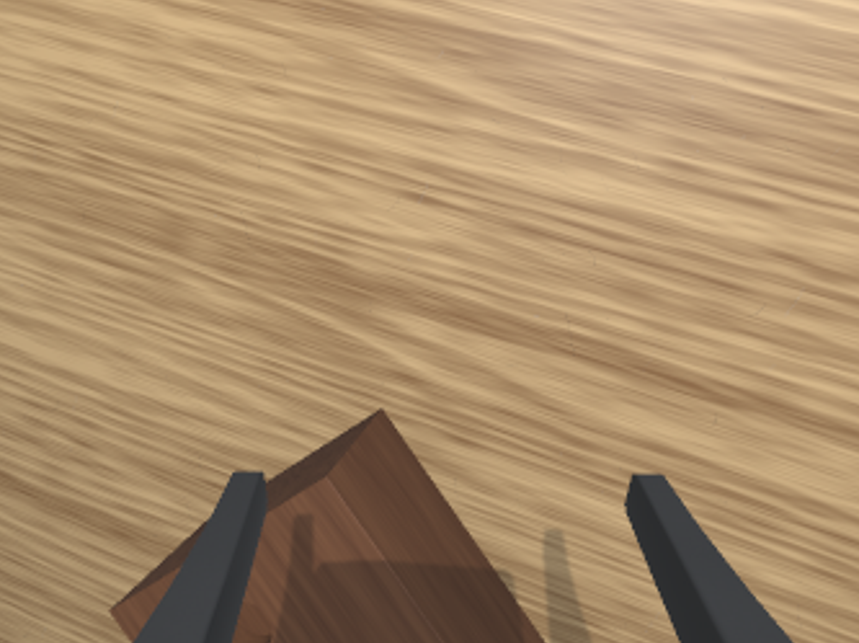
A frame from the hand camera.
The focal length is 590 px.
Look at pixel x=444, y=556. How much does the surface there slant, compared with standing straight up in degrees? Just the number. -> 0
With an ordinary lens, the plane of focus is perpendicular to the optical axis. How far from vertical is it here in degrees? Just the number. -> 75
